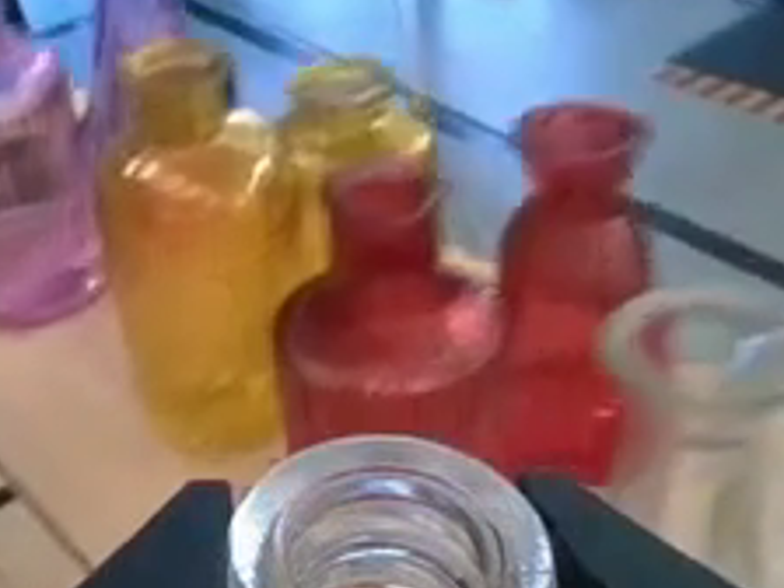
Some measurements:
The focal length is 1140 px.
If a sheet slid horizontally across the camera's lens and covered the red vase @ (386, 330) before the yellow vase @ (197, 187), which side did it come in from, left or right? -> Right.
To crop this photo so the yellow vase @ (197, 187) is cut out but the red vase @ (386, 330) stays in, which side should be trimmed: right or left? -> Left.
